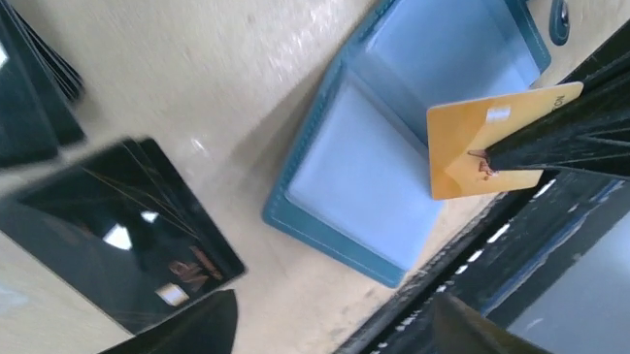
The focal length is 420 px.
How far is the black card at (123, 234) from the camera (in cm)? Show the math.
True size ≈ 6.3 cm
Opposite edges: (63, 278), (188, 188)
Size in pixels = sqrt((188 - 63)^2 + (278 - 188)^2) = 154 px
Depth = focal length * true size / size in pixels = 420 * 6.3 / 154 = 17.2 cm
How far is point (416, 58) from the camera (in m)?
0.18
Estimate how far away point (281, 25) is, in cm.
16.1
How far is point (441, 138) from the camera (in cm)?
16.7
